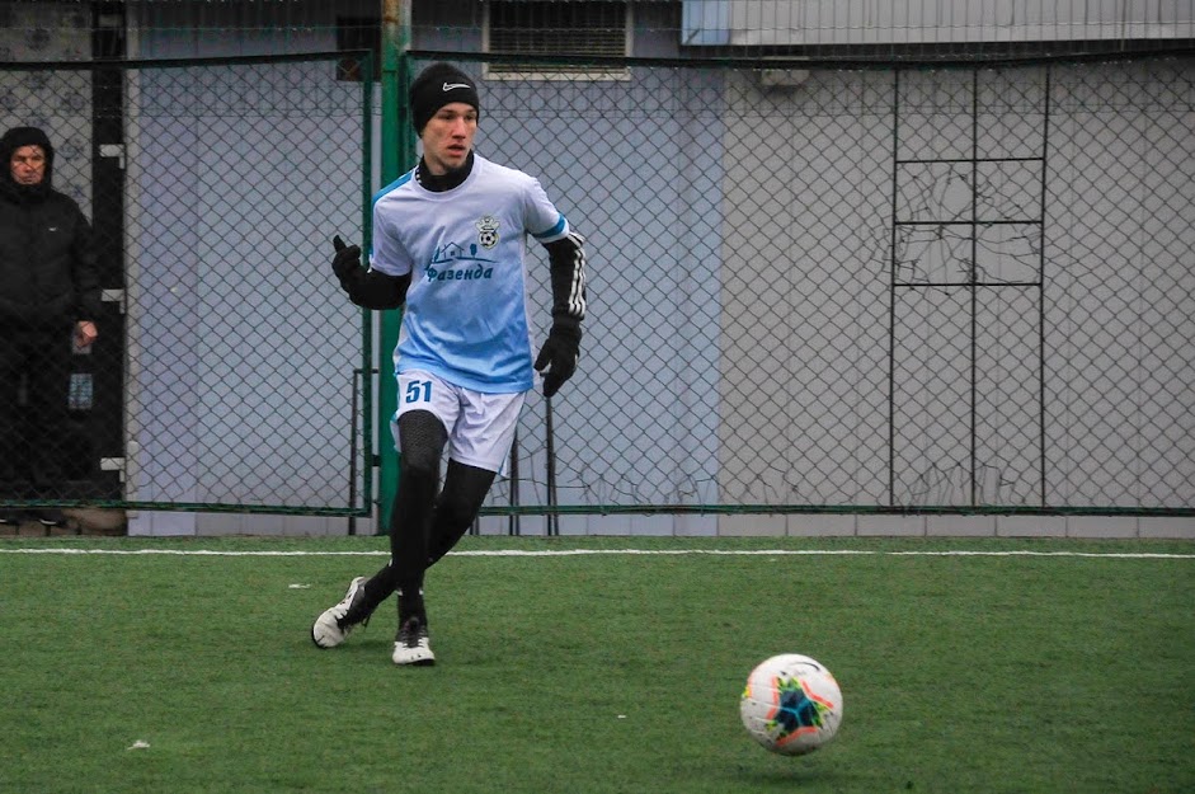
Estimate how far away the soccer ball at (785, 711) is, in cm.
793.7
